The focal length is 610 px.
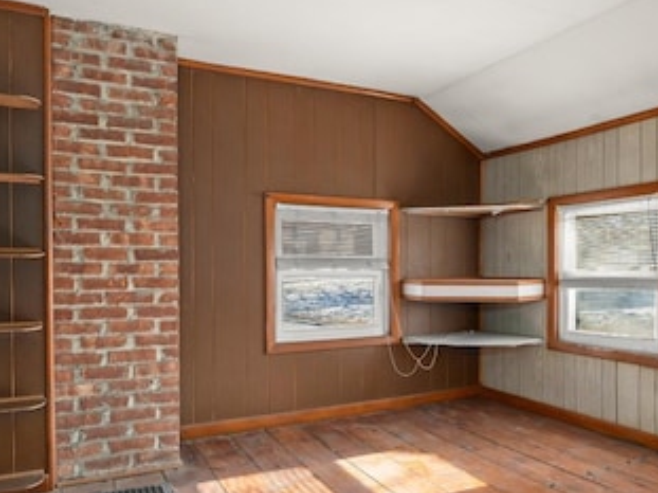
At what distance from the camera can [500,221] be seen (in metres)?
5.04

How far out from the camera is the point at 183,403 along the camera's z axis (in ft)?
13.8

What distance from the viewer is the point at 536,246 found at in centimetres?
463

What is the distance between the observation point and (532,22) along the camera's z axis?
133 inches

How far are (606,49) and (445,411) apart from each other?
287 cm

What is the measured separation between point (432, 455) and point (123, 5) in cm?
306

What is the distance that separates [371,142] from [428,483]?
267 cm

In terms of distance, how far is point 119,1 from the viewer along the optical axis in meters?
3.48

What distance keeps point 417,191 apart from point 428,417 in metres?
1.83

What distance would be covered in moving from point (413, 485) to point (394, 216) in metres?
2.30

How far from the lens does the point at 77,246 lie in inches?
142

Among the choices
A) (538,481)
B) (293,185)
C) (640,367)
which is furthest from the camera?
(293,185)

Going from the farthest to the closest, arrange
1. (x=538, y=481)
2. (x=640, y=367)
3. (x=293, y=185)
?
1. (x=293, y=185)
2. (x=640, y=367)
3. (x=538, y=481)

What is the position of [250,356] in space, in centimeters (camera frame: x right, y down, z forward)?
(-52, 79, 440)

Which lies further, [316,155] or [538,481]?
[316,155]

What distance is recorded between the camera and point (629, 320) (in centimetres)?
387

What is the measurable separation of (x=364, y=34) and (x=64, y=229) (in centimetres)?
200

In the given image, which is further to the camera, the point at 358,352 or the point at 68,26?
the point at 358,352

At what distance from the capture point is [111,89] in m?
3.76

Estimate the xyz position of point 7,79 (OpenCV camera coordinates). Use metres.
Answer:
(-1.61, -0.85, 3.55)

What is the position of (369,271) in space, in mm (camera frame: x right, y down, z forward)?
(347, 209, 4839)

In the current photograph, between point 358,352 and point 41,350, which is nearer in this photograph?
point 41,350

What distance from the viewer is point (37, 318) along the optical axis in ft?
11.5
